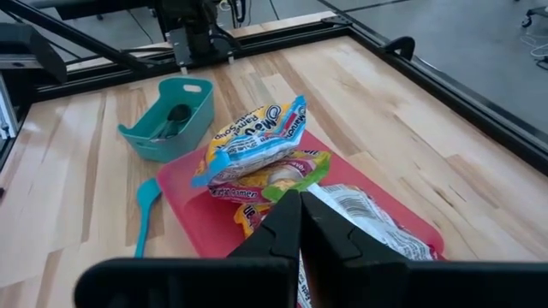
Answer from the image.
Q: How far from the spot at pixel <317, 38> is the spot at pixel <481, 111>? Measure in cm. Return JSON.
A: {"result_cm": 40.2}
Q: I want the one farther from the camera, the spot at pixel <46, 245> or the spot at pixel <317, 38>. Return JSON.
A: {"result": "spot at pixel <317, 38>"}
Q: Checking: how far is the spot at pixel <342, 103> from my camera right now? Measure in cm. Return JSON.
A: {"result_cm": 50.8}
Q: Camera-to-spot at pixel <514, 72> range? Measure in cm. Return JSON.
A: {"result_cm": 208.4}
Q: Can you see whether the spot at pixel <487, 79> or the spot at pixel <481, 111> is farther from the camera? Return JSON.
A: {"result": "spot at pixel <487, 79>"}
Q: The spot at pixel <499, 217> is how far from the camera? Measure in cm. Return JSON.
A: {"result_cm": 33.0}
